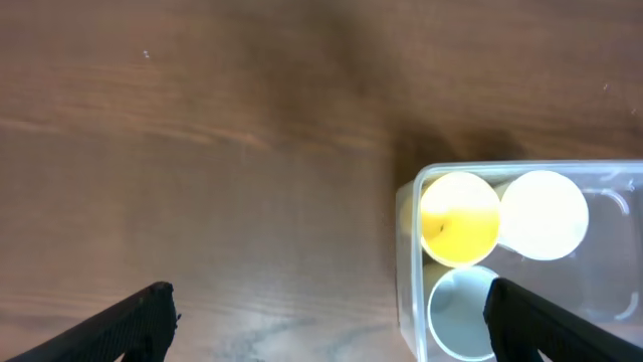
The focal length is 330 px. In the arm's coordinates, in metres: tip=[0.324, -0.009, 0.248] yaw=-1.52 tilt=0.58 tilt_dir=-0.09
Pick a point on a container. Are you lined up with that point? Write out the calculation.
Container: pixel (590, 282)
Going straight down, the gripper lands at: (300, 241)
Offset right in the image ≈ 0.332 m
Offset up in the image ≈ -0.047 m
Image right, in the arm's axes = (cos(yaw), sin(yaw)) = (cos(-1.52), sin(-1.52)) = (0.051, -0.999)
Image up, in the arm's axes = (-sin(yaw), cos(yaw)) = (0.999, 0.051)
Move = offset right * image right + offset up * image up = 0.332 * (0.051, -0.999) + (-0.047) * (0.999, 0.051) = (-0.030, -0.334) m
Target = tip + move = (0.324, -0.009) + (-0.030, -0.334) = (0.294, -0.343) m
Distance to move = sqrt((-0.030)^2 + (-0.334)^2) = 0.335 m
Lined up (within 0.02 m)? 0.335 >= 0.02, so no
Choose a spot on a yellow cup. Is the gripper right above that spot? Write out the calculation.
Yellow cup: pixel (458, 201)
Going straight down, the gripper lands at: (300, 241)
Offset right in the image ≈ 0.157 m
Offset up in the image ≈ 0.042 m
Image right, in the arm's axes = (cos(yaw), sin(yaw)) = (cos(-1.52), sin(-1.52)) = (0.051, -0.999)
Image up, in the arm's axes = (-sin(yaw), cos(yaw)) = (0.999, 0.051)
Move = offset right * image right + offset up * image up = 0.157 * (0.051, -0.999) + 0.042 * (0.999, 0.051) = (0.050, -0.155) m
Target = tip + move = (0.324, -0.009) + (0.050, -0.155) = (0.374, -0.164) m
Distance to move = sqrt(0.050^2 + (-0.155)^2) = 0.163 m
Lined up (within 0.02 m)? 0.163 >= 0.02, so no
